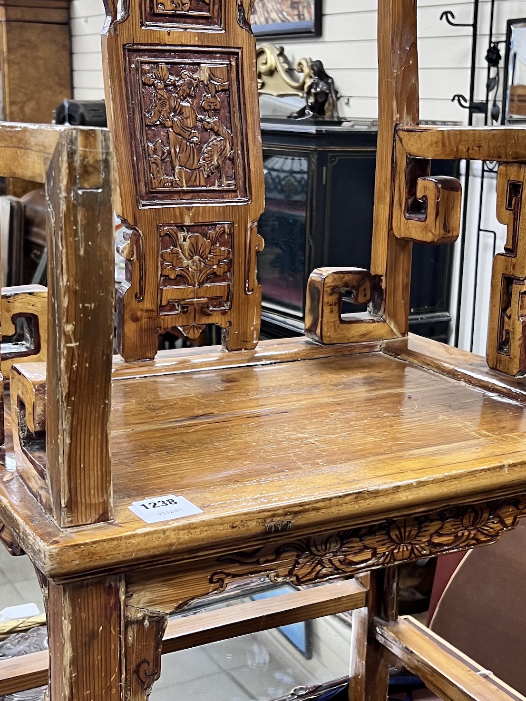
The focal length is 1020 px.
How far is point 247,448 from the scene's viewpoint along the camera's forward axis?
39.8 inches

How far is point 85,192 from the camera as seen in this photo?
29.6 inches

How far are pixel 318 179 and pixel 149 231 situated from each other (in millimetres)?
2064

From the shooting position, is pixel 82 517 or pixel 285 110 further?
pixel 285 110

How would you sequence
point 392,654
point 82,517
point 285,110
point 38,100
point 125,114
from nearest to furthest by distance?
point 82,517, point 125,114, point 392,654, point 285,110, point 38,100

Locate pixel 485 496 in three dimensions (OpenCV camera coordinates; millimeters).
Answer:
(218, 143, 993)

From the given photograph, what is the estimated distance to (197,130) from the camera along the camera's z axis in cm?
130

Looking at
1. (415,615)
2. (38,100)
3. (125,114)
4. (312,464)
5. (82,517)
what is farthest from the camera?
(38,100)

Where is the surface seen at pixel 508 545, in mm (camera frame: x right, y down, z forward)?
(460, 365, 1887)

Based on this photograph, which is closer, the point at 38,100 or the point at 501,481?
the point at 501,481

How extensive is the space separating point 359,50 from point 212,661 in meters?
2.75

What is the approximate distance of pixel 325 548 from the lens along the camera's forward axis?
93 cm

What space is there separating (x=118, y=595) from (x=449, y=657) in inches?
34.7

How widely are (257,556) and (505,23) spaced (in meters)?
2.71

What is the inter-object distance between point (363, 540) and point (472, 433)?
20cm

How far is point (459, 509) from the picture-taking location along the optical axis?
1.00m

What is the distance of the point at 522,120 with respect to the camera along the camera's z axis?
124 inches

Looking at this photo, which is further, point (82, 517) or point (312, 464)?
point (312, 464)

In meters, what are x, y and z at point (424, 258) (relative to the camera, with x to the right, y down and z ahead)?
(0.55, -0.31, 3.47)

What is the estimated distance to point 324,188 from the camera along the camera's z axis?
3261mm

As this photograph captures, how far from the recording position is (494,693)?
144 centimetres

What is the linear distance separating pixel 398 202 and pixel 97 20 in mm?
5754

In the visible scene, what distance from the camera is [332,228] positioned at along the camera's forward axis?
329 cm
